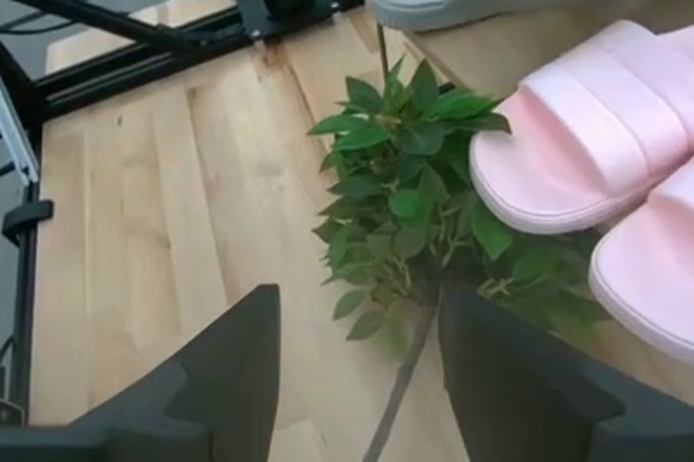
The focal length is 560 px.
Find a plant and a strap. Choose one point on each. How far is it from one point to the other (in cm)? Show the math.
Plant: pixel (412, 234), depth ~ 36.2 cm
Strap: pixel (627, 97), depth ~ 30.1 cm
Offset across the image ~ 13.0 cm
Depth offset = 36.2 - 30.1 = 6.1 cm
Total distance = sqrt(offset across the image**2 + depth offset**2) = sqrt(13.0**2 + 6.1**2) = 14.4 cm
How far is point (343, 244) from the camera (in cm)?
41.0
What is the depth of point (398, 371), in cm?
44.3
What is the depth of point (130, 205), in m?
0.619
